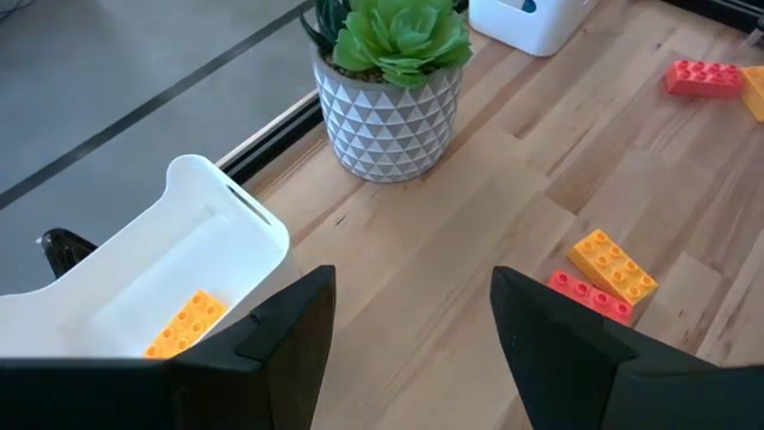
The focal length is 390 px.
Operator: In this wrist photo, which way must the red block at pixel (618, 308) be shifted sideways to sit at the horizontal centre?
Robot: Left
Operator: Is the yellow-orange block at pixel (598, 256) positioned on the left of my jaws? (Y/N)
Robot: N
